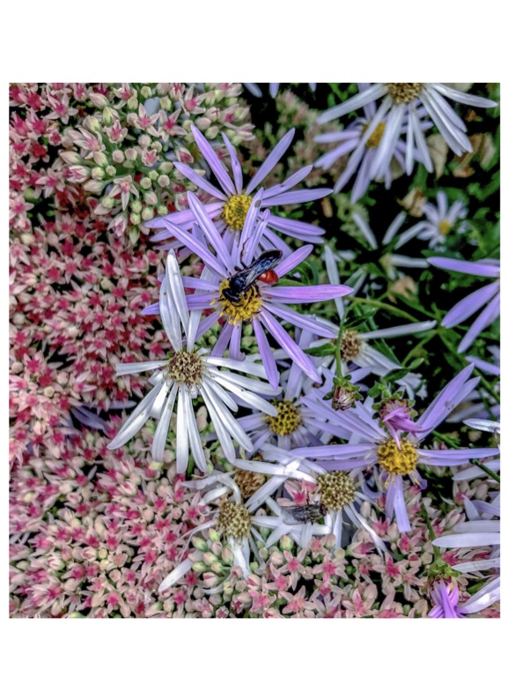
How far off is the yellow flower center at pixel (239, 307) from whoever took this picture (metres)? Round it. roughly 0.14 m
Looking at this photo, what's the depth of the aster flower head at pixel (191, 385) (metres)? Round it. roughly 0.14 m
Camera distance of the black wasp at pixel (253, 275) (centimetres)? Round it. roughly 13 cm
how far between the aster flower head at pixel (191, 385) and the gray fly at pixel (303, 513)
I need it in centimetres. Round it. roughly 3 cm
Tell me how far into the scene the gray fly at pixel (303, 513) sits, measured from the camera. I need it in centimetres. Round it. roughly 14 cm
